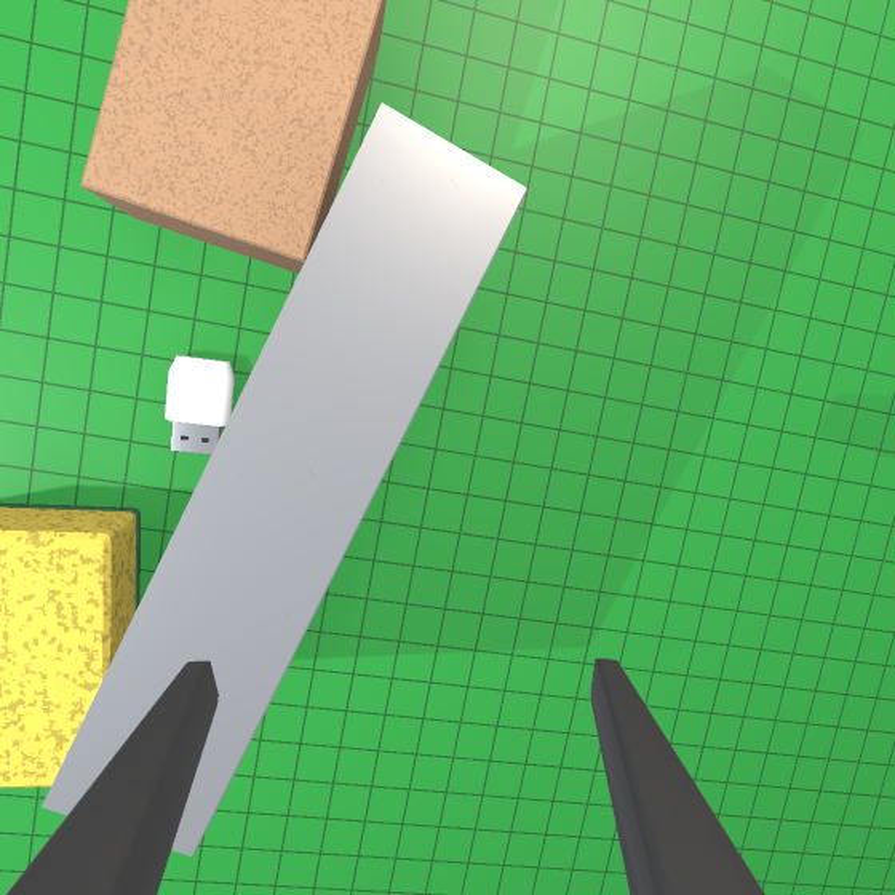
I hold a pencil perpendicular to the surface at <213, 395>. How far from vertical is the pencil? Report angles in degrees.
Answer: 0
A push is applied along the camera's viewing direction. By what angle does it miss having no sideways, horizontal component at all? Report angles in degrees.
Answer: 12
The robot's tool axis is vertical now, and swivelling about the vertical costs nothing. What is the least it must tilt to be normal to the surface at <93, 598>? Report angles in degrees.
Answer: 0
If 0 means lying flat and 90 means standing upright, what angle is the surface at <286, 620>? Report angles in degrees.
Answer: 0
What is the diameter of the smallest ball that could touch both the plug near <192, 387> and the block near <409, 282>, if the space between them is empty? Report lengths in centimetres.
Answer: 0.7
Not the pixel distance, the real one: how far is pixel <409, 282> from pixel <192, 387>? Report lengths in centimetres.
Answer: 12.9
